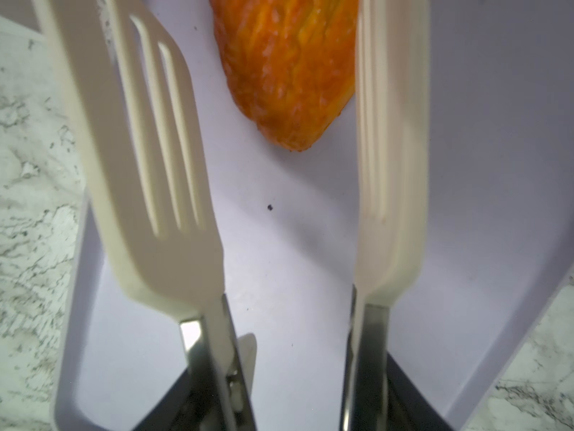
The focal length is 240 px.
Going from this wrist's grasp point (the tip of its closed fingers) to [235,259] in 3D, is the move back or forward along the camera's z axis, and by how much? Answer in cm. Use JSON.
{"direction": "forward", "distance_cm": 4.9}

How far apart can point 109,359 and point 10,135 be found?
13.3cm

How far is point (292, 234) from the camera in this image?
0.464ft

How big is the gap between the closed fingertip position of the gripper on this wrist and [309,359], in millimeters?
84

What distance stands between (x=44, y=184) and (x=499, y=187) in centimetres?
25.5

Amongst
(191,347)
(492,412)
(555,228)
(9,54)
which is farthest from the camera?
(492,412)

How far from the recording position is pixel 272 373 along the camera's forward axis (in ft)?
0.555

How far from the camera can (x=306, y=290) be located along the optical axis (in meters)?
0.152

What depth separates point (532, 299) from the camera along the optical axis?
153 millimetres

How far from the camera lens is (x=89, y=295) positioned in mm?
151

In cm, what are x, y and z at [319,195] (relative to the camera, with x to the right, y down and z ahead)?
(1.8, -1.1, 13.5)

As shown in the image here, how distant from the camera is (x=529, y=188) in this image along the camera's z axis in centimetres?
13.6

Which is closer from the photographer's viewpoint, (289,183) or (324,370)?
(289,183)

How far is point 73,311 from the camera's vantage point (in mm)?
154

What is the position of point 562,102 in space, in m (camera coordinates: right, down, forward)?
(0.149, -0.057, 0.123)

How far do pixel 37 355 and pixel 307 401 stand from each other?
0.181 m

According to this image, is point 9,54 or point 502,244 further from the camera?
point 502,244

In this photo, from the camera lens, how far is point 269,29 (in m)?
0.085

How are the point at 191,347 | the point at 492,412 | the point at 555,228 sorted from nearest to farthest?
1. the point at 191,347
2. the point at 555,228
3. the point at 492,412

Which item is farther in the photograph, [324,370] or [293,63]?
[324,370]

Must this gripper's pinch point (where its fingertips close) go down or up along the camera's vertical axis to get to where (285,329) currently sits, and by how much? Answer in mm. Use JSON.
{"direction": "down", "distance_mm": 22}

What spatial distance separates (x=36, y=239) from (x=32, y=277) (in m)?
0.024

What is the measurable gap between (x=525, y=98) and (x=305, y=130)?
12.4 centimetres

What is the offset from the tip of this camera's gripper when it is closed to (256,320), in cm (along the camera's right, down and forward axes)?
(-2.2, 1.5, 6.1)

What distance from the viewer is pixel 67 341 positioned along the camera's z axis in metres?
0.158

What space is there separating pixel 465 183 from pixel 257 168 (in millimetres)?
119

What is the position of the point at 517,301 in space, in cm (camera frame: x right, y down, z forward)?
(15.4, 5.3, 15.7)
